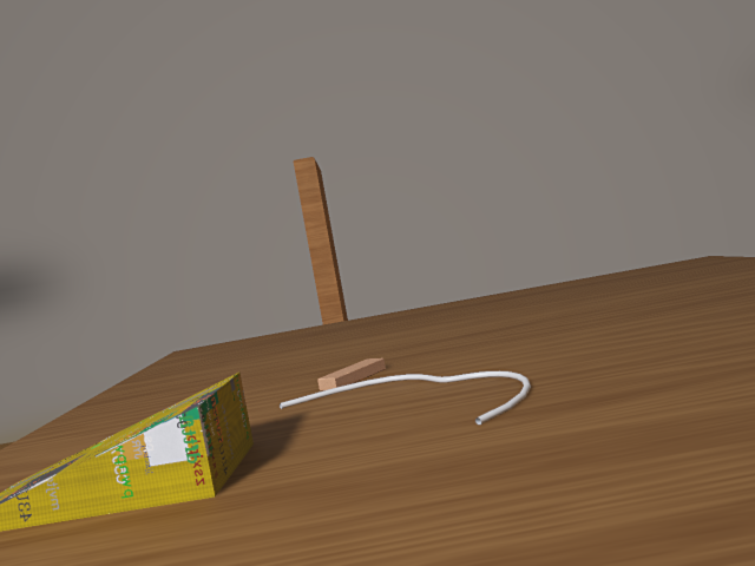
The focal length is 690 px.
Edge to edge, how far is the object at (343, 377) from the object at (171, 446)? 145 mm
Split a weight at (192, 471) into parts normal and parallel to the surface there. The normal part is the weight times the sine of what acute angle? 0 deg
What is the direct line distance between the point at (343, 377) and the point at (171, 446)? 260 mm
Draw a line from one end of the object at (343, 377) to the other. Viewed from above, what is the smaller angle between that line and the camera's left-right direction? 54 deg
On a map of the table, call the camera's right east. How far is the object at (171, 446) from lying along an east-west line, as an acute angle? 2 deg
